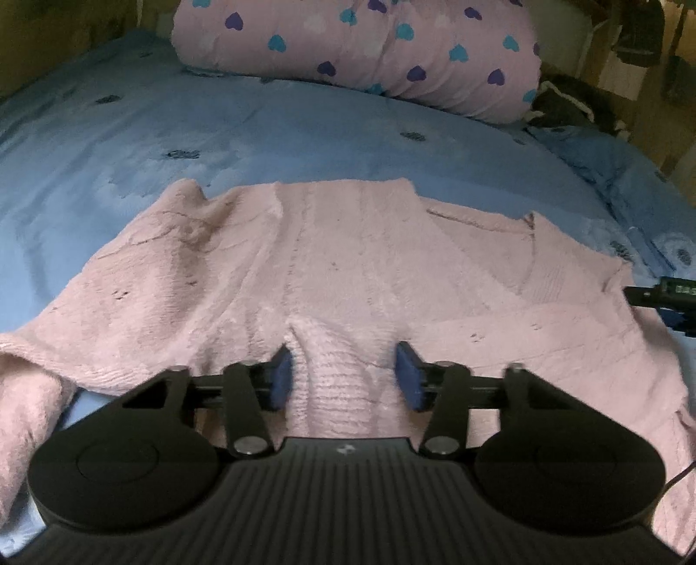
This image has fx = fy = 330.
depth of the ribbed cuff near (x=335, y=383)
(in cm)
Around 12.8 cm

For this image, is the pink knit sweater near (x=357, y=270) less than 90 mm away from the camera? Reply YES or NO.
NO

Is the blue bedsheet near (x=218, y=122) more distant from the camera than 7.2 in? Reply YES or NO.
YES

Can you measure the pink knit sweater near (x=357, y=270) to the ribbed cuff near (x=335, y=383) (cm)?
Around 10.3 cm

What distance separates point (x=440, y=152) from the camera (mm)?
Around 465 mm

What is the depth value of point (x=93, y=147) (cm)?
Around 29.4 cm

